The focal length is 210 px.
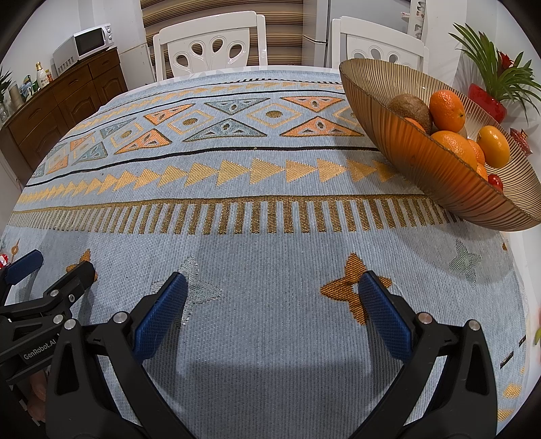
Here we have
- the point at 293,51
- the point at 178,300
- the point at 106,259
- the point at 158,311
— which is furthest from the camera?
the point at 293,51

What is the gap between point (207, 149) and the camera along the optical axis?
7.28 inches

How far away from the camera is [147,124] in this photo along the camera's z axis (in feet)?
0.744

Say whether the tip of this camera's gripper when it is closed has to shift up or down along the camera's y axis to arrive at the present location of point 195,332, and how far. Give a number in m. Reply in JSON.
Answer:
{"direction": "down", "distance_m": 0.026}

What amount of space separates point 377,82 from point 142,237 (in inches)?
12.11

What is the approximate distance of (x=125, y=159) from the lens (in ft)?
0.613

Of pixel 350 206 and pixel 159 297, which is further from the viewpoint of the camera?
pixel 350 206

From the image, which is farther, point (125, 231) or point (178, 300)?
point (125, 231)

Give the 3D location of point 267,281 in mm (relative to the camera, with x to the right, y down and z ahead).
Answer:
(-2, 36, 113)

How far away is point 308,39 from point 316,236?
129.7cm

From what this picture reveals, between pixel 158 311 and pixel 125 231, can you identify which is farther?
pixel 125 231

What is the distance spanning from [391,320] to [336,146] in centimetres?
15.9

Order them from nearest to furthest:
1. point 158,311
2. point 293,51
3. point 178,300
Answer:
point 158,311 → point 178,300 → point 293,51

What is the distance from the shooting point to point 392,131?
0.103 m

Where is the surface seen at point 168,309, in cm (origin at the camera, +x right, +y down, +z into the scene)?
(-4.8, 4.3, 8.2)

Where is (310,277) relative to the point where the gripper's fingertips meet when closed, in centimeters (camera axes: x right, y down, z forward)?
(2.2, -0.2, -1.6)

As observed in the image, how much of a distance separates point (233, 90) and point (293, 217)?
0.236 m

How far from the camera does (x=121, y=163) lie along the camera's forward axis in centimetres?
18.3

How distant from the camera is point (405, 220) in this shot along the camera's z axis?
0.437 feet

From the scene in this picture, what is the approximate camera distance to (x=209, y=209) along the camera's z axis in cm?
14.3

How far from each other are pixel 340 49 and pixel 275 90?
422 mm

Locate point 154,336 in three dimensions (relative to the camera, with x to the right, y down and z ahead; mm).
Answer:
(-47, 49, 65)

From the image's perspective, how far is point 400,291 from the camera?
10.4cm

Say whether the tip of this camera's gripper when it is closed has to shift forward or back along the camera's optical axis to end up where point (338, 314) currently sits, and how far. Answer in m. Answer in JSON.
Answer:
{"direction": "back", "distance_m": 0.030}

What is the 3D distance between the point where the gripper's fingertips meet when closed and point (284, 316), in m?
0.033

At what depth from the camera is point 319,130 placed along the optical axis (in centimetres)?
20.0

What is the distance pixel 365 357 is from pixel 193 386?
9.1 centimetres
